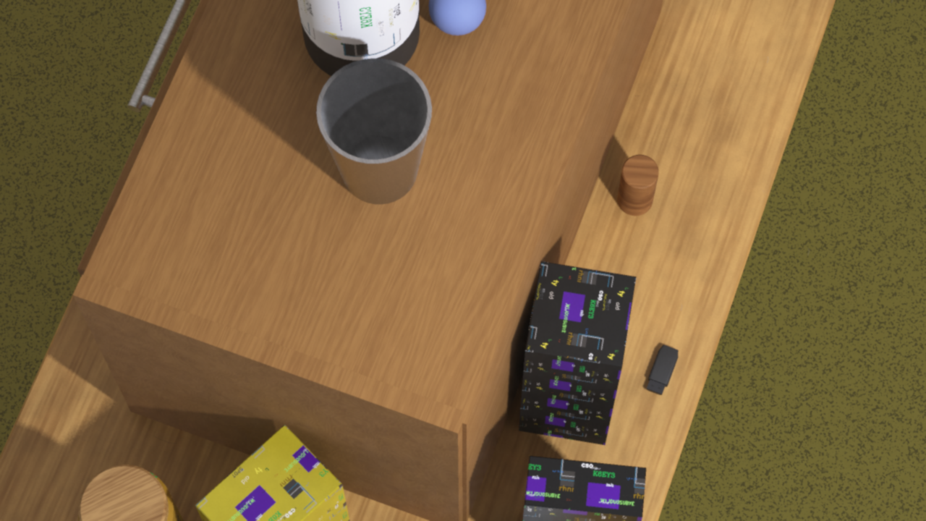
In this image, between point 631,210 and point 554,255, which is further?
point 631,210

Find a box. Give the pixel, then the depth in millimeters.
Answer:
(575, 352), 1674 millimeters

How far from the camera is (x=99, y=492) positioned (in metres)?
1.71

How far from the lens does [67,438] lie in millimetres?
1880

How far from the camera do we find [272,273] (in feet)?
5.30

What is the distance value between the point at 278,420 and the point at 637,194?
383mm

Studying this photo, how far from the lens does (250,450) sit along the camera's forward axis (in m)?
1.86

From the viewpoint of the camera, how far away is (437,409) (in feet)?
5.18

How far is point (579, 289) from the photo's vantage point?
1691mm

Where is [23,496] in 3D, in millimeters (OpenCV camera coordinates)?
(-366, 197, 1862)

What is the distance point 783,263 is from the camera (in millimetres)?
2939

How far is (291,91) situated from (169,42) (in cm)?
15.0

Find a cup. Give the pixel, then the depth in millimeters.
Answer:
(375, 126), 1636 millimeters

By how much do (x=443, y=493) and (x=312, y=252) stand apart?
24.8 cm

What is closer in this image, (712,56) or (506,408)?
(506,408)

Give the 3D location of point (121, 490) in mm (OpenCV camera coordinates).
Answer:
(-262, 177, 1714)

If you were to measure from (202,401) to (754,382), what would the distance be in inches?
49.72

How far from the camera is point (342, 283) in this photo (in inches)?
63.49

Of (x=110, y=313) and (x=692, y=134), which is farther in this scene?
(x=692, y=134)
